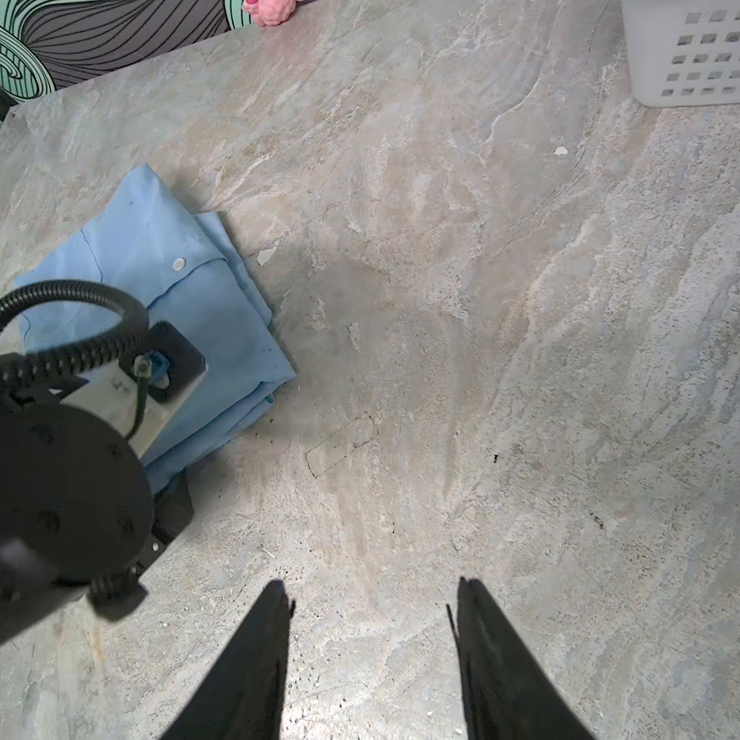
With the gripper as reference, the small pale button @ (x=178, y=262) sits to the left.
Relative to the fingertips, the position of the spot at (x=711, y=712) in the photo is lower.
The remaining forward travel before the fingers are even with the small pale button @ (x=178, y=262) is 0.293 m.
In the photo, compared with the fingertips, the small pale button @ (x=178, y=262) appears higher.
